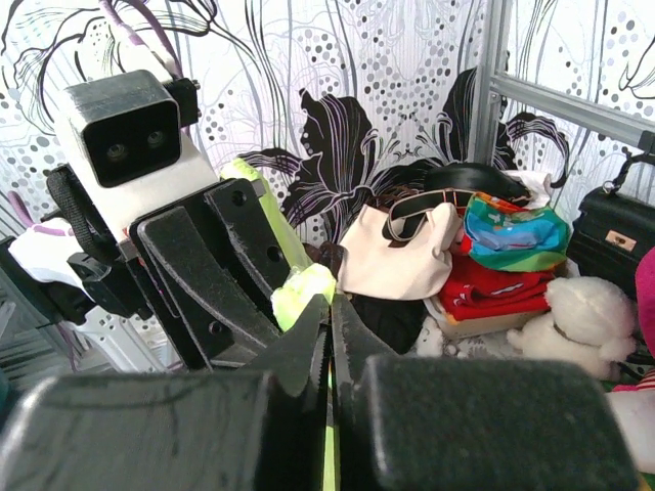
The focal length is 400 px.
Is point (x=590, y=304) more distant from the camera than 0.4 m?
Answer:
yes
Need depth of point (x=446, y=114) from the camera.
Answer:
0.901 m
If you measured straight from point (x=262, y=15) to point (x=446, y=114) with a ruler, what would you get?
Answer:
0.453 m
